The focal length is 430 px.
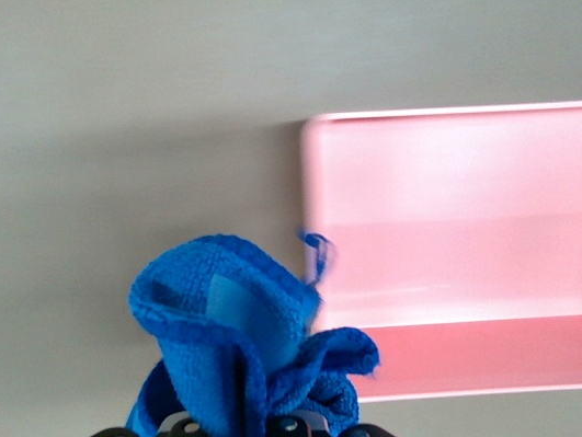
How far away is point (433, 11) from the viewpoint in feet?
1.167

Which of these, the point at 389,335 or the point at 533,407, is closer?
the point at 389,335

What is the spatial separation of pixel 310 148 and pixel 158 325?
0.963ft

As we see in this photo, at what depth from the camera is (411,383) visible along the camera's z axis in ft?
1.207

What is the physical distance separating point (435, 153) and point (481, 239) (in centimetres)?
10.0

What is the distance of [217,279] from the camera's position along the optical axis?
12.9cm

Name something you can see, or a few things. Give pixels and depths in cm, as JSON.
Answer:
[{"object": "wad", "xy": [242, 340], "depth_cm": 11.4}, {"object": "bin", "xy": [451, 301], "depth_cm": 43.8}]

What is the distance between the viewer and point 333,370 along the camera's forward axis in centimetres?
16.6

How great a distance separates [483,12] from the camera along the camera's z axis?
0.358 metres

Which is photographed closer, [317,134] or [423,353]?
[317,134]

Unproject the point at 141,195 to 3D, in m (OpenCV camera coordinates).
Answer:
(-0.138, -0.021, 0.390)

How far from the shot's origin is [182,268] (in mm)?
125

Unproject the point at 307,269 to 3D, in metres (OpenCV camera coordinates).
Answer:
(0.016, 0.051, 0.419)

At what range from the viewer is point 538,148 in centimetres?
39.3

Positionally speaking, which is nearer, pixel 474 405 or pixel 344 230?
pixel 344 230

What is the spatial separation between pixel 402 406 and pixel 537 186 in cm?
27.7

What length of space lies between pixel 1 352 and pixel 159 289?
43.3cm

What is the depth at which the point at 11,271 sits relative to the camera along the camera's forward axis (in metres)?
0.406
